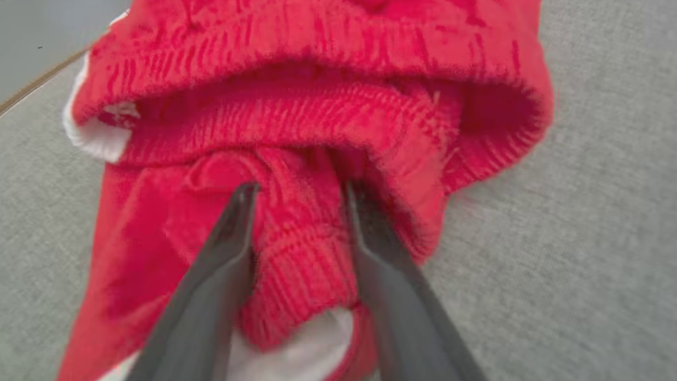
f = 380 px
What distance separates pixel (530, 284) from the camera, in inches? approx. 3.9 in
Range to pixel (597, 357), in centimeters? approx. 9.0 cm
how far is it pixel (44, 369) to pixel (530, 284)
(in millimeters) approx. 135 mm
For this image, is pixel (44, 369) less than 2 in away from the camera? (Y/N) N
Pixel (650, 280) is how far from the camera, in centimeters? approx. 9.7 cm
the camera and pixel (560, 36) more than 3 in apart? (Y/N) Y
